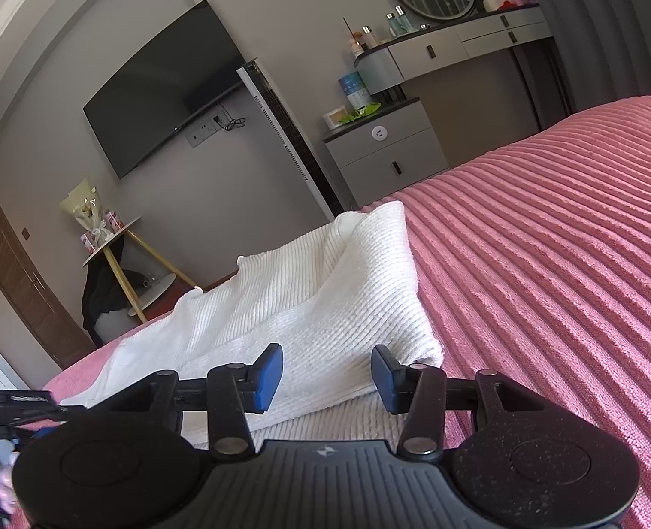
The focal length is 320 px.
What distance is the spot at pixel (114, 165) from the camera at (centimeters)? It's about 145.4 cm away.
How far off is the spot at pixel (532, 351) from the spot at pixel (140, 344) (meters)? Straight line: 0.407 m.
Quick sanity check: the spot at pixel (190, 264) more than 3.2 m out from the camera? no
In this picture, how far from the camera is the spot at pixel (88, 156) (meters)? I'd say 1.461 m.
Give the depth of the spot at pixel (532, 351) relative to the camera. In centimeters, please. It's about 12.8 cm away.
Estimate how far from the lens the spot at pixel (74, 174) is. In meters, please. 1.496 m or so.
